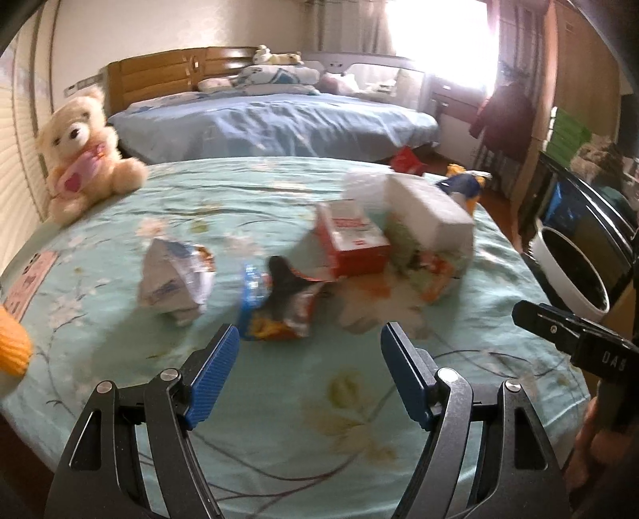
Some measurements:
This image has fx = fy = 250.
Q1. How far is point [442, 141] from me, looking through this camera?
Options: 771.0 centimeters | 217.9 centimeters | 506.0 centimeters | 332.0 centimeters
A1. 217.9 centimeters

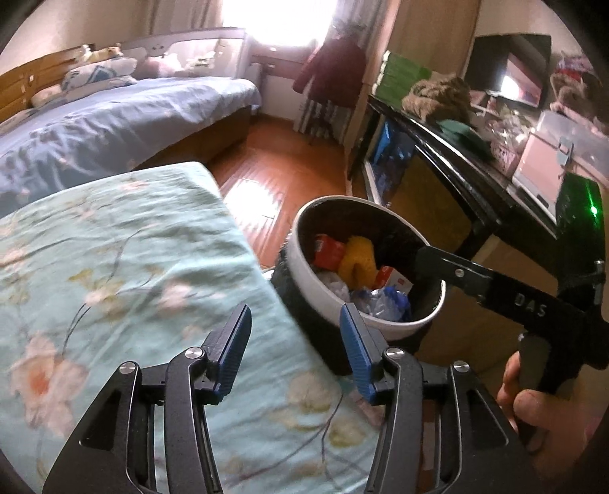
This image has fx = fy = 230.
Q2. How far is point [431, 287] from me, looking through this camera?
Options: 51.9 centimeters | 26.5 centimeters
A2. 26.5 centimeters

